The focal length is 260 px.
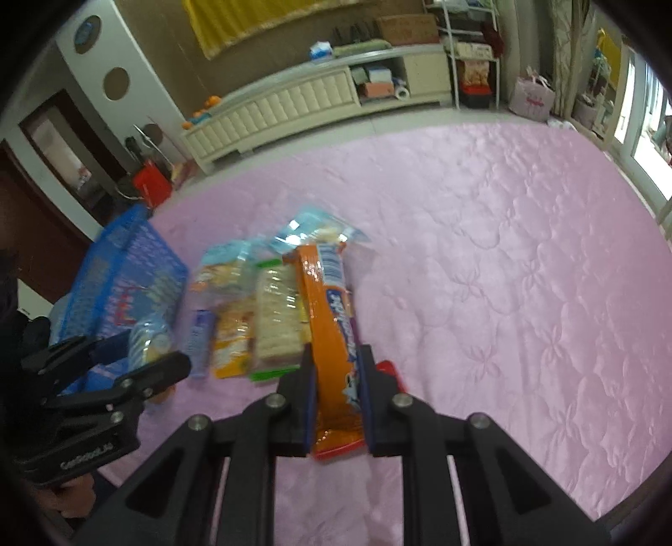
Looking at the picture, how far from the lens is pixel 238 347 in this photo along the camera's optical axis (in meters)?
0.245

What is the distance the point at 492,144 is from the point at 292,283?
1.170 feet

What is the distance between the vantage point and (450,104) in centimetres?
117.1

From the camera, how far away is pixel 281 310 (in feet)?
0.804

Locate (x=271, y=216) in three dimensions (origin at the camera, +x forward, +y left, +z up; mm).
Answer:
(340, 93, 95)

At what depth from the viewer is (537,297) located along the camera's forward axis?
0.182 m

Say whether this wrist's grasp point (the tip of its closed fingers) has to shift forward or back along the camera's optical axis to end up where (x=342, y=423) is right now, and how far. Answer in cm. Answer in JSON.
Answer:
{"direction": "back", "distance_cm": 3.2}

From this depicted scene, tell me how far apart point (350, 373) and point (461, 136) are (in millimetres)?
402

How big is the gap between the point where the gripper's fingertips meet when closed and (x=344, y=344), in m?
0.025

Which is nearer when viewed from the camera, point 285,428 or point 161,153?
point 285,428

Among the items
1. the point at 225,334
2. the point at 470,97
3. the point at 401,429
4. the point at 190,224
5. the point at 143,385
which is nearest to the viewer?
the point at 401,429

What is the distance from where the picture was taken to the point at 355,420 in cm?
9.9

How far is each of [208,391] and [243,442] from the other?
21.2 cm

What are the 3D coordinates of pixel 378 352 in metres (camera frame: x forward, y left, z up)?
(0.209, -0.034, -0.056)

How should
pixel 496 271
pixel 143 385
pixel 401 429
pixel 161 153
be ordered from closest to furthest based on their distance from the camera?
pixel 401 429
pixel 143 385
pixel 496 271
pixel 161 153

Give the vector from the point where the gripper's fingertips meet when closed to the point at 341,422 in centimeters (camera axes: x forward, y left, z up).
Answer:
(-3.2, 0.0, -2.1)

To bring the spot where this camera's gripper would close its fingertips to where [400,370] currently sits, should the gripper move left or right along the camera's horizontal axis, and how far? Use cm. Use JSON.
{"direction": "right", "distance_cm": 4.9}

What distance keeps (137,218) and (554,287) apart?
460 millimetres

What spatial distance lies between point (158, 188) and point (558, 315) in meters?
2.196

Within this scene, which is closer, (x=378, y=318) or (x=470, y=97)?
(x=378, y=318)

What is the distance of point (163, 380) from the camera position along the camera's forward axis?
118mm

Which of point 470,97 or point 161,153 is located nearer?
point 470,97

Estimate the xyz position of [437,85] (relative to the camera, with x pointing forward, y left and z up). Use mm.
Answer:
(1075, -575, 1163)

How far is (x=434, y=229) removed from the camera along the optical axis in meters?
0.253

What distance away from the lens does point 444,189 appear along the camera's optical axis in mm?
278

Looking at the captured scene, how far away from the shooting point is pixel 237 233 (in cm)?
34.5

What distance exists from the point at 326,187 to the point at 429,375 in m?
0.273
